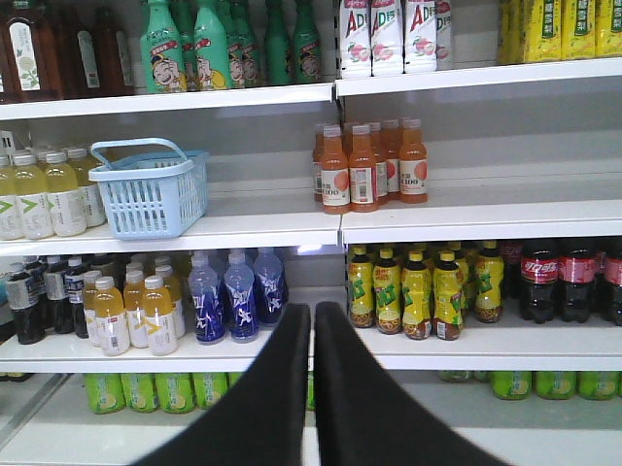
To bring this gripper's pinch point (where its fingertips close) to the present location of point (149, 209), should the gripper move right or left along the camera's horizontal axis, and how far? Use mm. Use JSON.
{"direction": "left", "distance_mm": 325}

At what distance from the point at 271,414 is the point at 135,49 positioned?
1353mm

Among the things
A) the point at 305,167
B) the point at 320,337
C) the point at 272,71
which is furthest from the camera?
the point at 305,167

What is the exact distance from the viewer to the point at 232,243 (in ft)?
3.343

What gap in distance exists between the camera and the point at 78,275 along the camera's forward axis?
1.200 m

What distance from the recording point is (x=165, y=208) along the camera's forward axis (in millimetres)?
980

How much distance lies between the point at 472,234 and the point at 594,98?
1.802 feet

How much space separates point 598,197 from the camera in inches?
42.18

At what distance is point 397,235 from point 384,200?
7.39 inches

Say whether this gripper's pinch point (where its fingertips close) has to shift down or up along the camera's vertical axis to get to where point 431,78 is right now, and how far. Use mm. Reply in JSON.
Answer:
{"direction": "up", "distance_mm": 288}

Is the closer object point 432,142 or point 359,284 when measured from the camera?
point 359,284

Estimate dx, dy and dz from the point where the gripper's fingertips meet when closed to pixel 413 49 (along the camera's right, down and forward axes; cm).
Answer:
(20.7, -36.7, 83.5)

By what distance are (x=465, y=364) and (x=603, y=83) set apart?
75.9 cm

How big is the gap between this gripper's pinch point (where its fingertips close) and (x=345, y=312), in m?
1.165

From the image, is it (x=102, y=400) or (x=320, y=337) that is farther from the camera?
(x=102, y=400)

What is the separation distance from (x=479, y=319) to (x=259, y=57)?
84.3cm

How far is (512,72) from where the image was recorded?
86.3 centimetres

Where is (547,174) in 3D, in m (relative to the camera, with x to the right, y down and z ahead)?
(0.613, -0.117, 1.240)

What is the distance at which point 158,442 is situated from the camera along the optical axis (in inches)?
47.47

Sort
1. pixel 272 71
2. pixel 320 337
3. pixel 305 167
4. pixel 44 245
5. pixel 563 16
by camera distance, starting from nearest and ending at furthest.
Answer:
pixel 320 337 → pixel 563 16 → pixel 44 245 → pixel 272 71 → pixel 305 167

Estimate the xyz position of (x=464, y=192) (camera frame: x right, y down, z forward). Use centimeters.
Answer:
(38.8, -6.7, 120.3)

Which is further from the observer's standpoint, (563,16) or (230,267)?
(230,267)

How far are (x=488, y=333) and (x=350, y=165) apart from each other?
499mm

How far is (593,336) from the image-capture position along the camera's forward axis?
107.0 cm

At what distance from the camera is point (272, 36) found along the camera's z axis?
1166 mm

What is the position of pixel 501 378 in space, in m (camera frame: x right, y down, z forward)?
(0.495, 0.407, 1.241)

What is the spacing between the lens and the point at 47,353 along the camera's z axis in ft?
3.867
